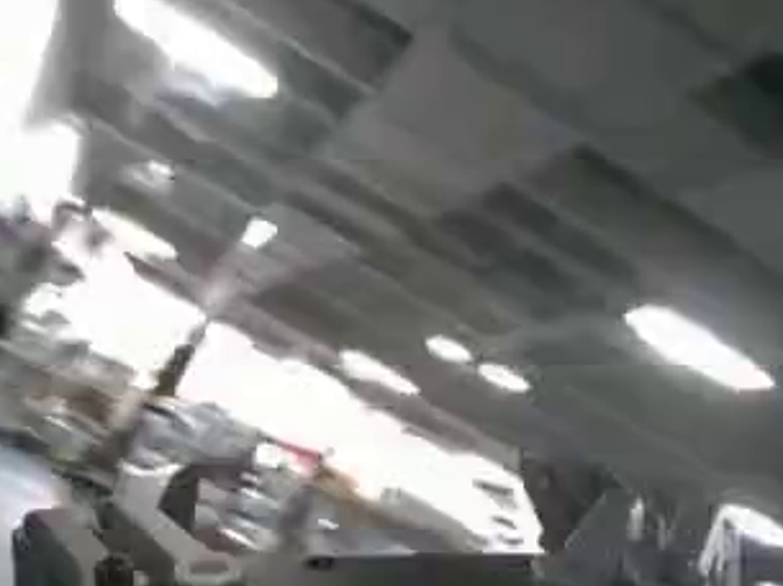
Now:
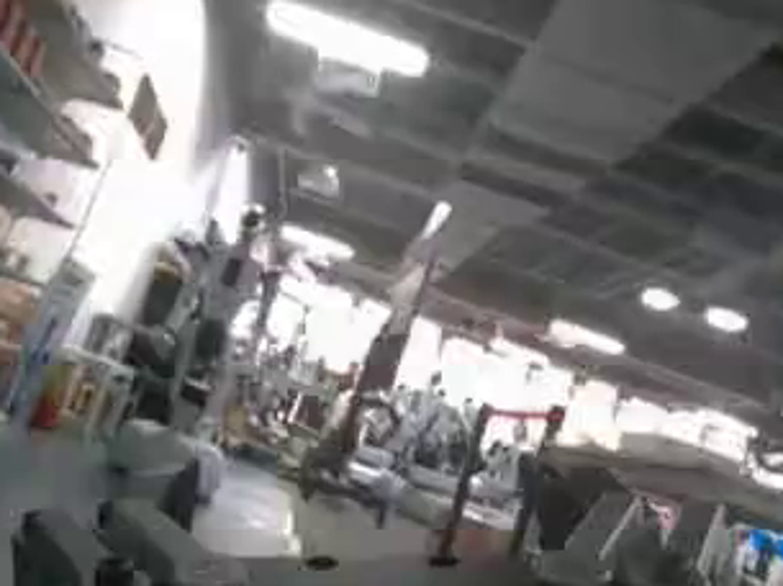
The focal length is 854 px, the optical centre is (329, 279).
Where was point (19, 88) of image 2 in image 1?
out of view
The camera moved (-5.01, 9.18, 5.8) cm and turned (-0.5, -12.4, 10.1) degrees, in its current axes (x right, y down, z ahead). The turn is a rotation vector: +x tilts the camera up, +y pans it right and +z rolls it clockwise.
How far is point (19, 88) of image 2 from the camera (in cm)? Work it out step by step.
Same point in image 1: out of view, so can't triangulate
Depth by eye: about 345.8 cm
